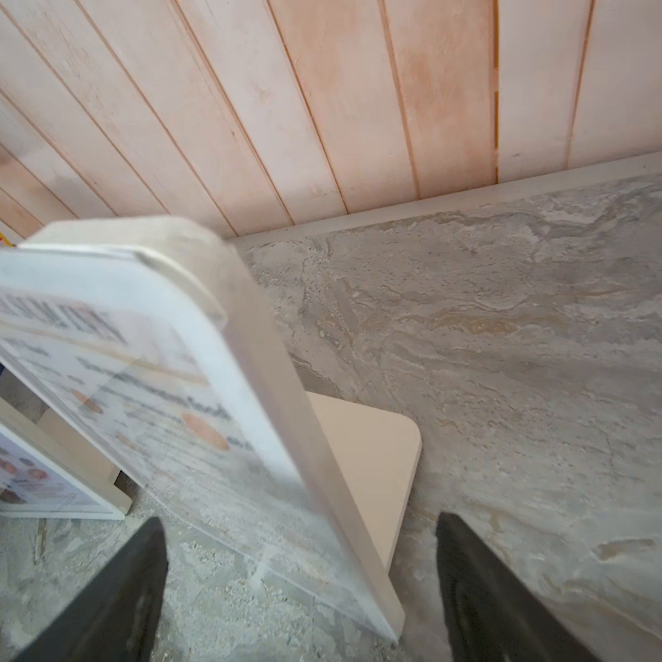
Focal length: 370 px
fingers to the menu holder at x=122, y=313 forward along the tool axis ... 0.9 cm
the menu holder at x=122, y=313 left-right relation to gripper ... left
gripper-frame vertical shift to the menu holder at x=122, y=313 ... 5.5 cm up
